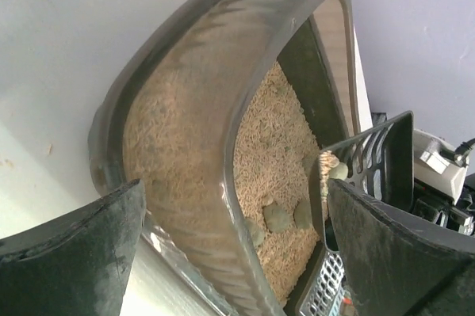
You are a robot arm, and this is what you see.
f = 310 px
### Please check if the fingers are aligned to the litter box near (266, 13) within 2 cm. (Y/N)
N

### What's the along-axis gap between the gripper tips and the litter box near (266, 13)?
8.7 cm

